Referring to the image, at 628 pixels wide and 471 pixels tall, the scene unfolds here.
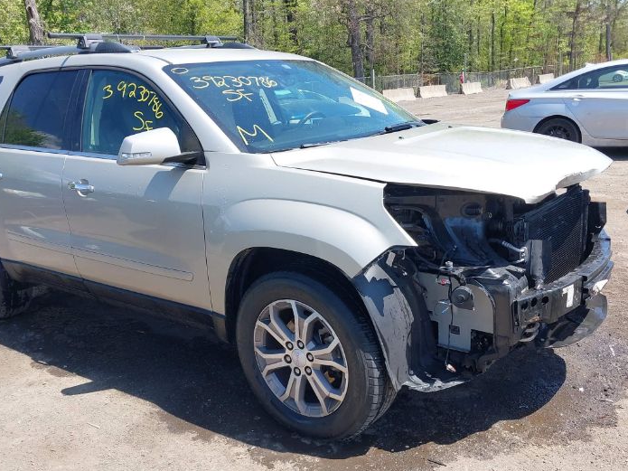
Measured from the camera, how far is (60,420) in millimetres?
3930

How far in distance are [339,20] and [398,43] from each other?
44.9 feet

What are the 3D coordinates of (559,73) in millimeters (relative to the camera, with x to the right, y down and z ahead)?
(23011, -15130, 64926)

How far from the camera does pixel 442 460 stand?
3.31 m

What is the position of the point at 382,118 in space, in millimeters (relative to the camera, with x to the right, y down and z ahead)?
(443, -750, 4468)

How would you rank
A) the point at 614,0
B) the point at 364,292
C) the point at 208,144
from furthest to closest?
the point at 614,0, the point at 208,144, the point at 364,292

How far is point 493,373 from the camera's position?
164 inches

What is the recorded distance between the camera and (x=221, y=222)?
3.59 m

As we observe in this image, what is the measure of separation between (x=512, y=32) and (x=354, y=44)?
3502 cm

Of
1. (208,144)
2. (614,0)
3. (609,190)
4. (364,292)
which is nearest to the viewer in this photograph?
(364,292)

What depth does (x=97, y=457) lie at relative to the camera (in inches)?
138

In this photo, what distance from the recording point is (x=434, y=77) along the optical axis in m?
47.2

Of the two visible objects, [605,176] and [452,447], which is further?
[605,176]

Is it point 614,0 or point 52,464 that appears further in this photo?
point 614,0

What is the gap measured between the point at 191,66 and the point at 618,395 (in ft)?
10.2

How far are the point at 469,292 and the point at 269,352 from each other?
44.3 inches

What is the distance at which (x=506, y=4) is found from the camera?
65.0m

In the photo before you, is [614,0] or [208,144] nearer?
[208,144]

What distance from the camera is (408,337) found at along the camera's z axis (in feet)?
10.4

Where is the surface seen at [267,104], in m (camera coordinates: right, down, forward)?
(-0.27, -0.77, 4.08)

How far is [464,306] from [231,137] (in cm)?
153

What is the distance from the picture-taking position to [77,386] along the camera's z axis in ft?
14.3

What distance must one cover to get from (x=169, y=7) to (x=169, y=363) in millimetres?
50509
